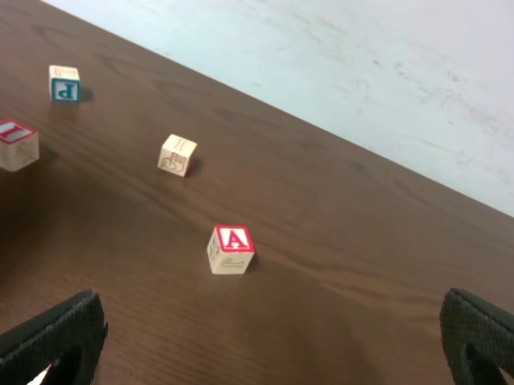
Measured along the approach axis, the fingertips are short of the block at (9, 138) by 21 cm.
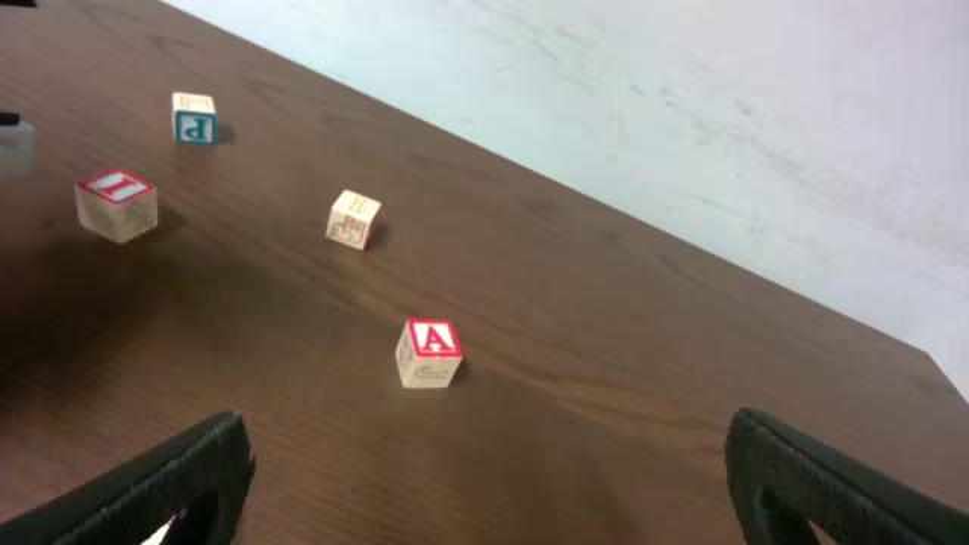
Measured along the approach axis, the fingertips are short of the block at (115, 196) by 21 cm.
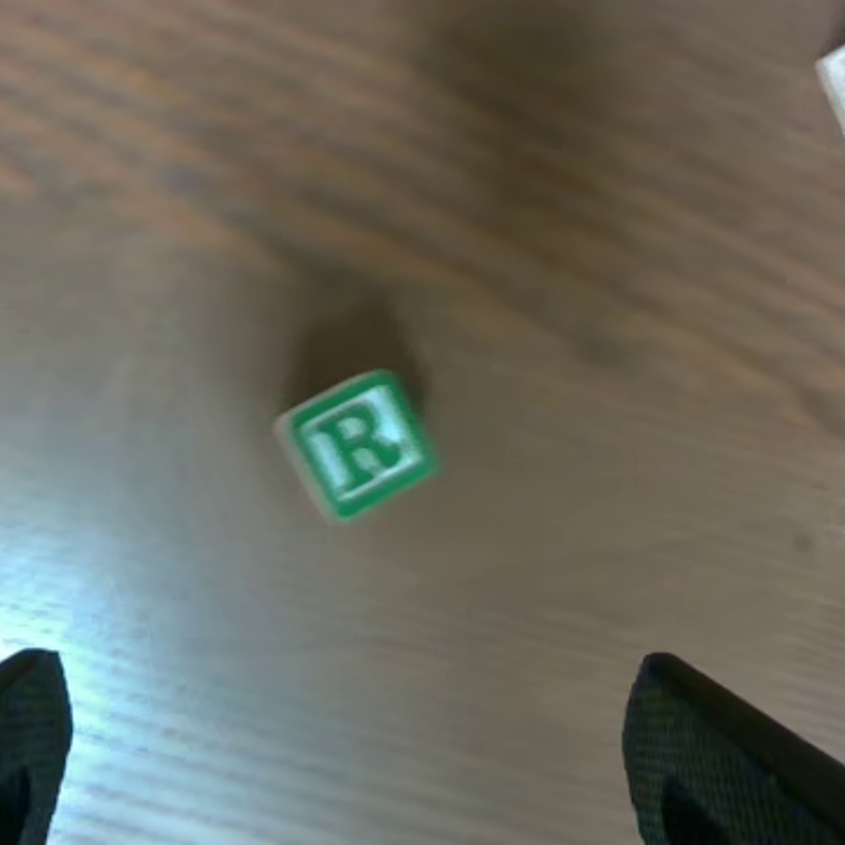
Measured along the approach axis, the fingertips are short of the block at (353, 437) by 10 cm.
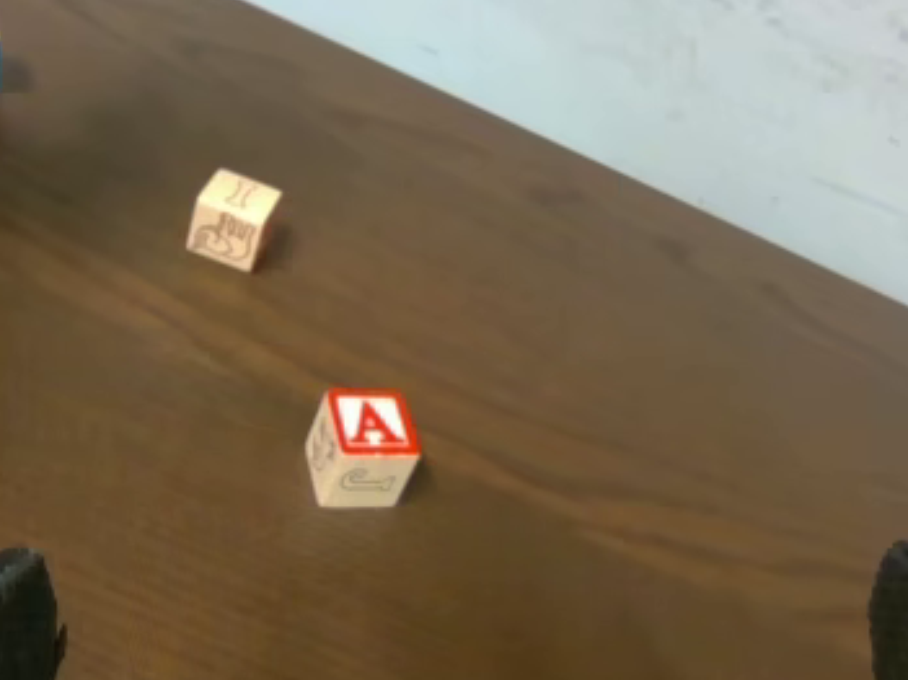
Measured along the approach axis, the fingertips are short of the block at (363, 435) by 17 cm.
